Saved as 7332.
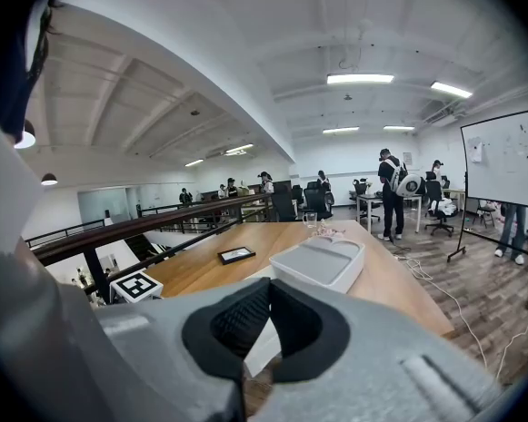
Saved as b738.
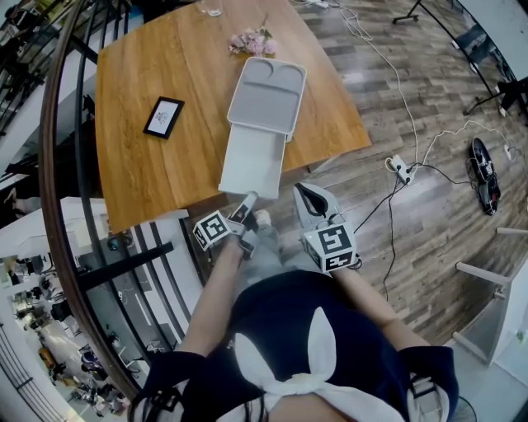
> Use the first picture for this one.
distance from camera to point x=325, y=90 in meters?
2.7 m
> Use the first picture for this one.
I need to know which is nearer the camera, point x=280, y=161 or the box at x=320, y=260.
the box at x=320, y=260
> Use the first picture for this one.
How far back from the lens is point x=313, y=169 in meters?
5.4 m
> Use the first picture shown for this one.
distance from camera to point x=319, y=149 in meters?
5.2 m
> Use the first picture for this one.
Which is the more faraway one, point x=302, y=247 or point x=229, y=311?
point x=302, y=247
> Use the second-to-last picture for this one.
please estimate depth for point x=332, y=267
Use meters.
0.3 m
